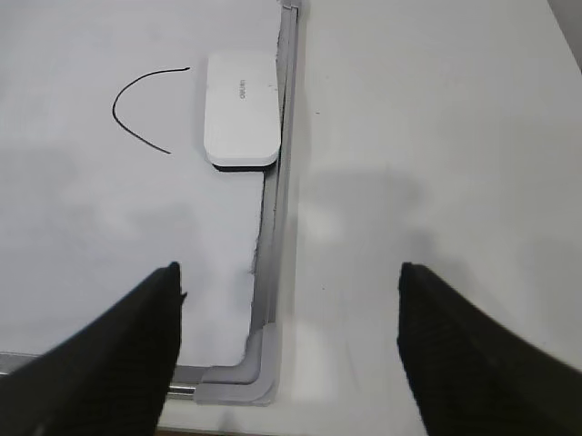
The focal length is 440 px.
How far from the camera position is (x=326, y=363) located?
0.297 m

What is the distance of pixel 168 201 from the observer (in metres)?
0.347

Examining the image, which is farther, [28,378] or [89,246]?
[89,246]

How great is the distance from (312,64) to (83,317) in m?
0.314

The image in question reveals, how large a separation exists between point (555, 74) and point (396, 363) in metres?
0.366

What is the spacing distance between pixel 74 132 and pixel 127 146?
4.8cm

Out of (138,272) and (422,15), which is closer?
(138,272)

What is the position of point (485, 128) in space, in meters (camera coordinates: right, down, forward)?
(0.182, -0.069, 0.426)

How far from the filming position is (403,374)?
29.7cm

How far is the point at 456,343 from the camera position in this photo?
8.5 cm

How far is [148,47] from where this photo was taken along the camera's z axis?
446mm

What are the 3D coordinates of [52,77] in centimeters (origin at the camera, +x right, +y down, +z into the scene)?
(-22.1, -11.4, 41.3)

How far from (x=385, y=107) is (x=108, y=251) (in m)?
0.278

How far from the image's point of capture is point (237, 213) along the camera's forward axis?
344 mm

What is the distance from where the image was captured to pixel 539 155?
1.353 ft

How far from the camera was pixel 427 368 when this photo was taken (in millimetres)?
100

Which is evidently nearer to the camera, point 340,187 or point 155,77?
point 340,187

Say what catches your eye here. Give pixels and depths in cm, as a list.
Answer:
- eraser [241, 109]: 37.2 cm
